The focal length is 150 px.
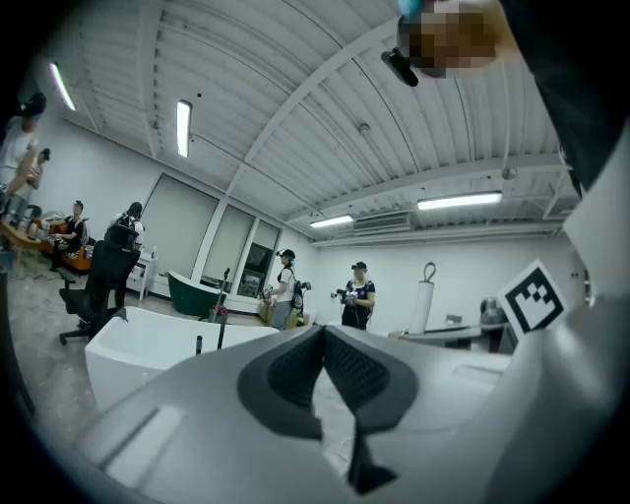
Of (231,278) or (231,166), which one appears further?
(231,278)

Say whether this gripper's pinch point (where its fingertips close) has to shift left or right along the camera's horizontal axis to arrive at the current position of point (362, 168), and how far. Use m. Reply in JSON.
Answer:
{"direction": "right", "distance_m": 0.636}

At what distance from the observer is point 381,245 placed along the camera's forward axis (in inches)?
136.62

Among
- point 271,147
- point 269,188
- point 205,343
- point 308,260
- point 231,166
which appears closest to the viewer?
point 205,343

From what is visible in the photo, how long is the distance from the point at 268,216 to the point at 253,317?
8.776ft

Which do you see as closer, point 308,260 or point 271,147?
point 271,147

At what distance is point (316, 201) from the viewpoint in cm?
308.4

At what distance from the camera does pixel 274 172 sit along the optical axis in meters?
2.420

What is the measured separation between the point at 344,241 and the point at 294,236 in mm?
1523

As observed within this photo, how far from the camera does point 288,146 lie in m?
1.811

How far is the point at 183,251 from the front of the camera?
8.645 feet

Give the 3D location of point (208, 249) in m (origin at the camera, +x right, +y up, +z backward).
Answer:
(-2.484, 0.038, -2.929)

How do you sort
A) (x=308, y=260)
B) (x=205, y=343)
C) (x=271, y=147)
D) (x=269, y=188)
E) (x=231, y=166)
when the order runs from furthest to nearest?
(x=308, y=260) > (x=269, y=188) > (x=231, y=166) > (x=271, y=147) > (x=205, y=343)

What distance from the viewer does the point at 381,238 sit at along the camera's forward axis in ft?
10.212

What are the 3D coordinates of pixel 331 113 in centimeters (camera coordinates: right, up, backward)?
(14.8, 148.9, -125.8)

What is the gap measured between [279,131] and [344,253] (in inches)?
131.93

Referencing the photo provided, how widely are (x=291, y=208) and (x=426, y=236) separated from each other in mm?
3046

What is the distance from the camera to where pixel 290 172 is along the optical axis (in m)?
2.360

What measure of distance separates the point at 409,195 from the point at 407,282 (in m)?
1.765

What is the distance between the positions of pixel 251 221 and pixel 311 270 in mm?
2373

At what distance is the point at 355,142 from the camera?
5.083 ft

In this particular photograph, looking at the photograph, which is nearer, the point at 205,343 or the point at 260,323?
the point at 205,343

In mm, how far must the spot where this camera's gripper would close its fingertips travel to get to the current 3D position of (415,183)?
2264

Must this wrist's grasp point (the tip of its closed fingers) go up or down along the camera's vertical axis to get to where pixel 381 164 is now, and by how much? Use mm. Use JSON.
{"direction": "up", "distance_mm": 1226}

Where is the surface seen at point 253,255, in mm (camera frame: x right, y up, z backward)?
(-1695, -112, -3742)

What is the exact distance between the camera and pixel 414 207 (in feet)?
7.308

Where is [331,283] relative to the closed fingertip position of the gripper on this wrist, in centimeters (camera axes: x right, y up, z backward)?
(38.6, -88.9, -407.0)
